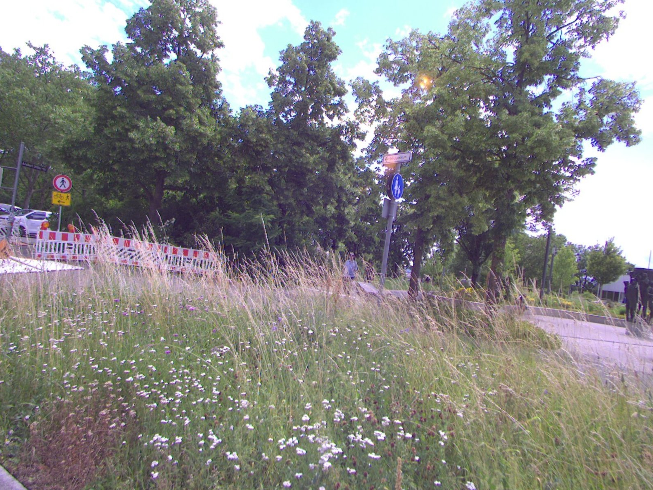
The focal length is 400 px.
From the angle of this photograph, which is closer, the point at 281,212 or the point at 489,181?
the point at 489,181

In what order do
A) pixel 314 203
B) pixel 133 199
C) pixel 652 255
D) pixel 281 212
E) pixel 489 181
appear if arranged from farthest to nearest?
pixel 652 255
pixel 133 199
pixel 281 212
pixel 314 203
pixel 489 181

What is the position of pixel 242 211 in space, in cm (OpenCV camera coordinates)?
(-367, -141, 1766)

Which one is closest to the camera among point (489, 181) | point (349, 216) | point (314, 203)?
point (489, 181)

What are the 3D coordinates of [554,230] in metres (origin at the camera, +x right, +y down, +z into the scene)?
(14.58, -0.90, 25.57)

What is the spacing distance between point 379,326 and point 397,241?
42.2 metres

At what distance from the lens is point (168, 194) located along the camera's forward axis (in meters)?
19.5

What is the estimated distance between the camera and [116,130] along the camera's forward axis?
15558 millimetres

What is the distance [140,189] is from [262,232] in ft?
32.0

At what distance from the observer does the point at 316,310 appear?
5219 millimetres

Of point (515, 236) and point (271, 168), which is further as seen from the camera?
point (271, 168)

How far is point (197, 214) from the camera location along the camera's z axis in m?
20.5

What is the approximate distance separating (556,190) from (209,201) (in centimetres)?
1530

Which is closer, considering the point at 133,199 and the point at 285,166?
the point at 285,166

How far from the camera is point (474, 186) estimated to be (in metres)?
13.9

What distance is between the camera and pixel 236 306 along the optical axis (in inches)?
221

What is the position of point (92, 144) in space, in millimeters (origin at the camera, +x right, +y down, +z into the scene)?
(-9616, -3950, 16792)

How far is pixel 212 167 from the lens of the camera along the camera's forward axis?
17124mm

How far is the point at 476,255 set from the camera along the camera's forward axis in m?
27.8

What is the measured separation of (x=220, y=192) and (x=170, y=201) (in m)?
3.28

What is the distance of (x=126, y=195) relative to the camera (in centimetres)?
2174

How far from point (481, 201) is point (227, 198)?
1033 centimetres

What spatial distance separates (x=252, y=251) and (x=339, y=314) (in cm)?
1236
